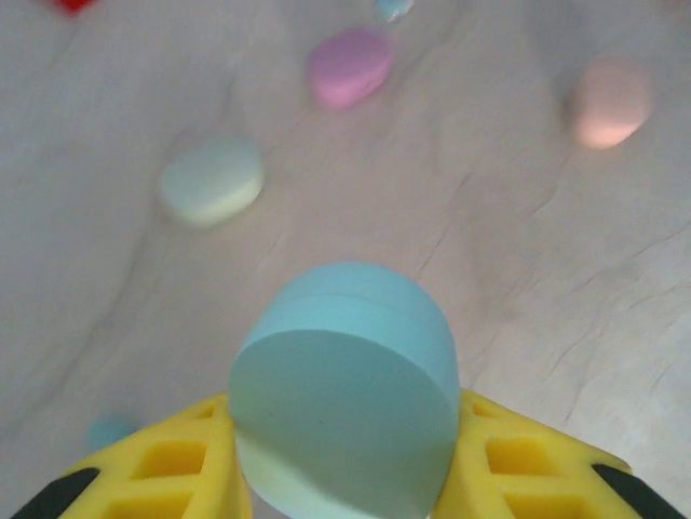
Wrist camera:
At what distance from the camera does the light blue case at (346,369) appear (inches)? Tell me briefly.
Approximately 2.5 inches.
In three-dimensional space, how far apart are the light blue case at (346,369) and the spot at (145,411) (inches)? Tell me briefly.
Around 7.4 inches.
distance from the spot at (165,260) to the spot at (530,235) (inches)? Tell me briefly.
It's about 8.4 inches.
Would you say the spot at (281,449) is behind the spot at (145,411), depth-wise, from the camera's view? Write 1 for yes and 0 for no.
0
